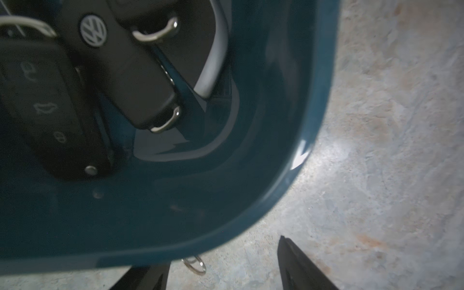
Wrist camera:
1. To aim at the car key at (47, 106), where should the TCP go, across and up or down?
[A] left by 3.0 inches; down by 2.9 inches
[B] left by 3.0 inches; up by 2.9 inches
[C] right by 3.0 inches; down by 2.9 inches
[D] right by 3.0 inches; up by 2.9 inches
B
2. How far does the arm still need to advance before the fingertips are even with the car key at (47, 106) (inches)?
0.3 inches
